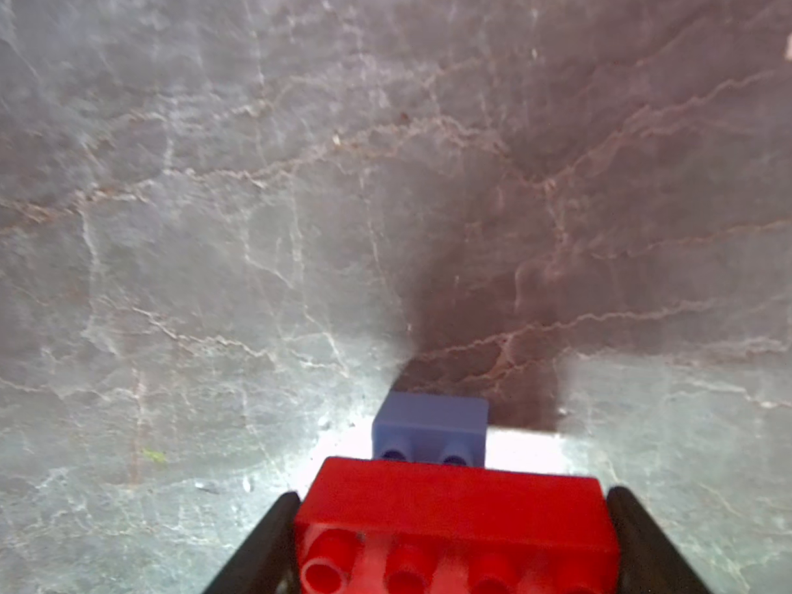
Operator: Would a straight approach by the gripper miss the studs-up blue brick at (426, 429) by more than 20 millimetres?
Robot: no
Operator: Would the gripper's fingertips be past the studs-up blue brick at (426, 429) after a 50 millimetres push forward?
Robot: yes
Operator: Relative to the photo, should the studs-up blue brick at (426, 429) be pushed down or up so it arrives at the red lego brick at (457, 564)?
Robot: down
